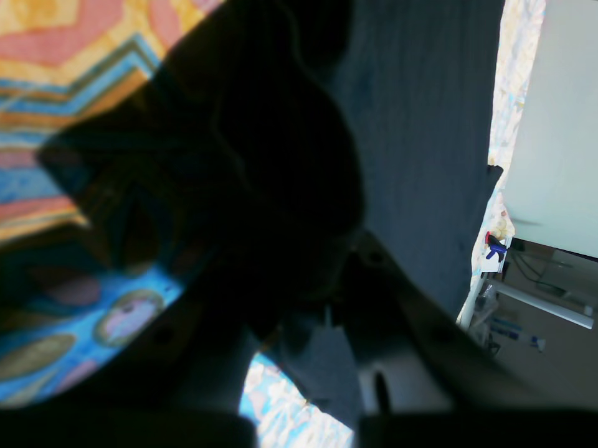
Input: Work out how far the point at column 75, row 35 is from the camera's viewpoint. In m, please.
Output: 0.070
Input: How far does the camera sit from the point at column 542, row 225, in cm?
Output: 87.0
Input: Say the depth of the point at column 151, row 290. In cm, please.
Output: 9.3
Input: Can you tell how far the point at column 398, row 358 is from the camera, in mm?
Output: 70
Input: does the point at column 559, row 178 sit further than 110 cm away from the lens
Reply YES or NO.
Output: NO
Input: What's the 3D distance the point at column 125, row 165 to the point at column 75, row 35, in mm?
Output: 28
